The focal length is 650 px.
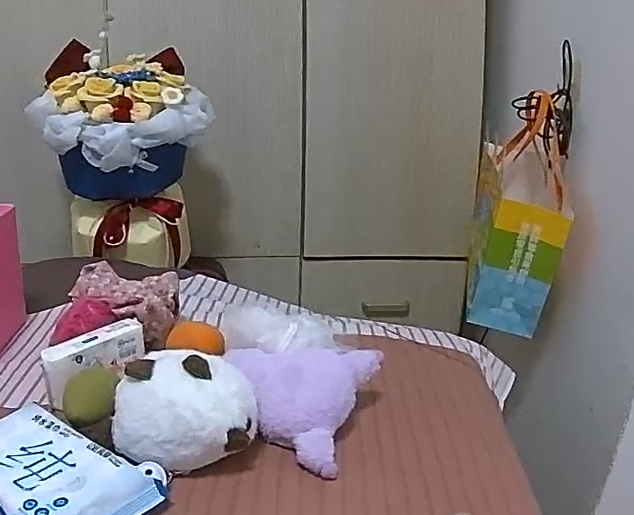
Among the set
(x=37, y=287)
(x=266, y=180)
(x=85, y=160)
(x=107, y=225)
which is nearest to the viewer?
(x=37, y=287)

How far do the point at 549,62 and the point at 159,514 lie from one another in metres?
0.922

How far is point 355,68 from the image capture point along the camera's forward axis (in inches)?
46.44

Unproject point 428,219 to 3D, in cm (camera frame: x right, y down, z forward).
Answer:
(21.9, -7.8, 128.7)

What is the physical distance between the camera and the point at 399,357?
1.774 ft

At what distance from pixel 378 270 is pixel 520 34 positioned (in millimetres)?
541

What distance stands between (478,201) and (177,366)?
0.779 metres

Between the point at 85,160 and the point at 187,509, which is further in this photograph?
the point at 85,160

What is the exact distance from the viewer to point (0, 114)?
109.7cm

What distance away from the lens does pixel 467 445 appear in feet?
1.382

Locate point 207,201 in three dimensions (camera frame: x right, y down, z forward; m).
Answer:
(-0.200, -0.107, 1.211)

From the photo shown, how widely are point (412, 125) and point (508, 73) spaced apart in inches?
8.47

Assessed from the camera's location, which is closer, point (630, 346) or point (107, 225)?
point (630, 346)

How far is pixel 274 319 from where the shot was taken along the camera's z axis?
46.5 cm

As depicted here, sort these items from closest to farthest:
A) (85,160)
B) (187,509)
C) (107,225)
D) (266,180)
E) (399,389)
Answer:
(187,509), (399,389), (85,160), (107,225), (266,180)

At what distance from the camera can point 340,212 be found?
1.257 metres

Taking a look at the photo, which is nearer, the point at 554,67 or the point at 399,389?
the point at 399,389

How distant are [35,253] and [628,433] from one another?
1.054 meters

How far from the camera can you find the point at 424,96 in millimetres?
1213

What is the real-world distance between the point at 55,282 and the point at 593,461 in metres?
0.685

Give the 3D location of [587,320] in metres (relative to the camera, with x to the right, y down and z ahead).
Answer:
(0.362, 0.071, 0.819)

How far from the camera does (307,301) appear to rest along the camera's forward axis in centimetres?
130.1

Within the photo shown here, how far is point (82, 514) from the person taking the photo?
0.288 meters
